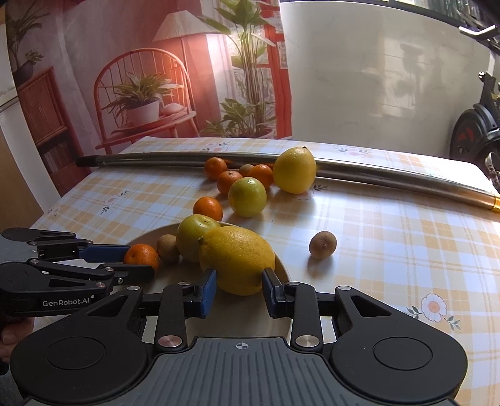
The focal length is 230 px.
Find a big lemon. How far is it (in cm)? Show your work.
Pixel: (294, 171)
Opposite edges: (293, 147), (295, 194)
Span in pixels = √((295 - 293)² + (194 - 147)²) = 47 px
Physical span ≈ 6.2 cm
Distance = focal length · physical span / span in pixels = 230 · 6.2 / 47 = 30.3 cm
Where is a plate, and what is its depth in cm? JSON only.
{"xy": [233, 316], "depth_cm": 19.4}
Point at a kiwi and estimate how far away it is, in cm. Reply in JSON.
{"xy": [322, 245], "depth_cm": 22.0}
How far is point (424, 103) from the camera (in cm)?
88.8
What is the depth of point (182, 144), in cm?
54.5
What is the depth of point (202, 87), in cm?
88.4
